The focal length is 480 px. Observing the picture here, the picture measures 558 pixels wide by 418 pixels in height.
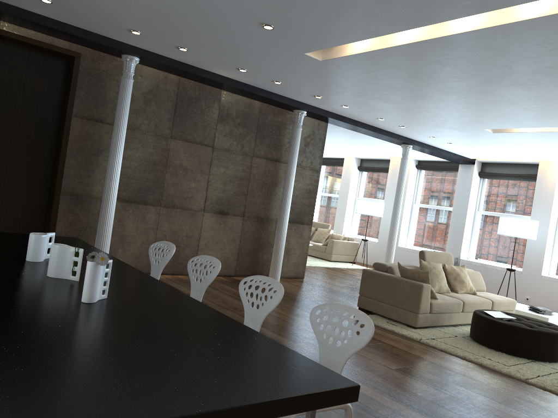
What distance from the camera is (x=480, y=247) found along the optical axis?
36.9ft

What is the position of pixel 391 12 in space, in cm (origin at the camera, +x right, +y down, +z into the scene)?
(93, -161, 397)

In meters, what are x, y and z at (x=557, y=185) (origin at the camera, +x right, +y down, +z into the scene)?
(5.69, -0.47, 9.86)

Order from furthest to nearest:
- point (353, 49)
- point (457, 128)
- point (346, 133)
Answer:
point (346, 133) > point (457, 128) > point (353, 49)

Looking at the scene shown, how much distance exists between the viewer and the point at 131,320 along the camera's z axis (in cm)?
200

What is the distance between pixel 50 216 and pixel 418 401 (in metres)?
4.88

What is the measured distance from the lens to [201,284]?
3.51 m

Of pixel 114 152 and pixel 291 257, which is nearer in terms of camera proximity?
pixel 114 152

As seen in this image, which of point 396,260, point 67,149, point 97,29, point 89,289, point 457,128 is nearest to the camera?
point 89,289

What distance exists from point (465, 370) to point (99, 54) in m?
5.67

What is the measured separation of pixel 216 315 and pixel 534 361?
443cm

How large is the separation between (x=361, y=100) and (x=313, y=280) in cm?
346

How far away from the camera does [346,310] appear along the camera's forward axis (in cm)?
247

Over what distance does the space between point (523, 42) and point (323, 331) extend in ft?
10.7

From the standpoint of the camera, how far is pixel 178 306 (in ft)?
7.77

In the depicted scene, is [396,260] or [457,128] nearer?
[457,128]

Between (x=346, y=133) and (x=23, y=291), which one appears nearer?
(x=23, y=291)

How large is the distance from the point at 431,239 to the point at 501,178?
7.55ft

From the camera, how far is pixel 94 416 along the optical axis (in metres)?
1.16

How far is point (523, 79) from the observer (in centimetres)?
512

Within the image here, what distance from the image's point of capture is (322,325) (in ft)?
18.1

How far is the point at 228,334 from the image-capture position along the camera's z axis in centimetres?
201

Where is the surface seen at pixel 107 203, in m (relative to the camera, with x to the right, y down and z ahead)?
(-2.21, -0.07, 6.23)
